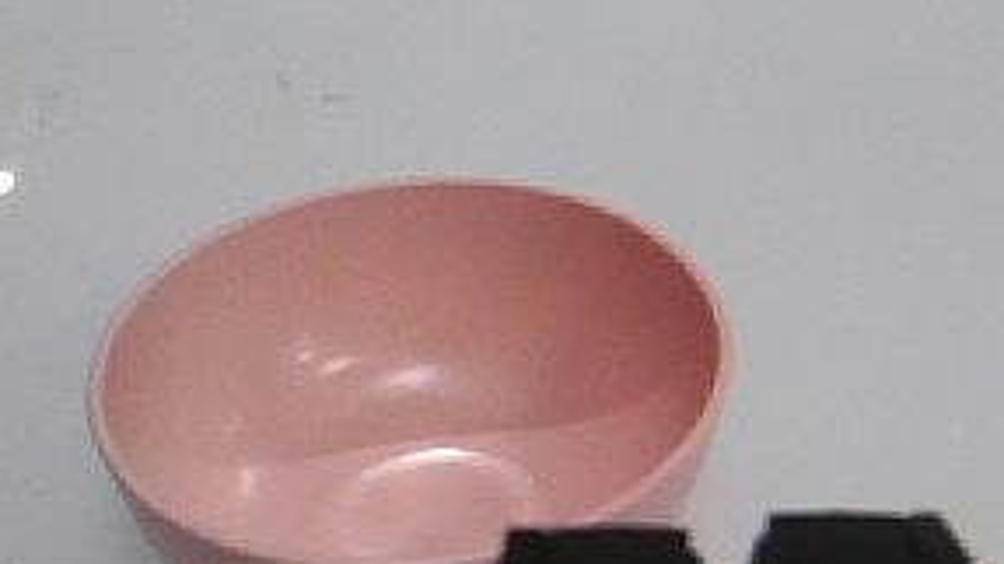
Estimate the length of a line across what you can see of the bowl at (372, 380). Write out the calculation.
Actual size ≈ 13.3 cm
Edge pixels: (160, 548), (670, 242)
Apparent size = √((670 - 160)² + (548 - 242)²) = 595 px
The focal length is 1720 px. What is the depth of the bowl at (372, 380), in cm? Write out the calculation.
Distance = focal length × actual size / apparent size = 1720 × 13.3 / 595 = 38.4 cm
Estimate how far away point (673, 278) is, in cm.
40.2
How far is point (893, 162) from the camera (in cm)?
55.1
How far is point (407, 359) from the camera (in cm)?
40.8
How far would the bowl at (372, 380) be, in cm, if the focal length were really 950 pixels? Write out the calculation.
Distance = focal length × actual size / apparent size = 950 × 13.3 / 595 = 21.2 cm
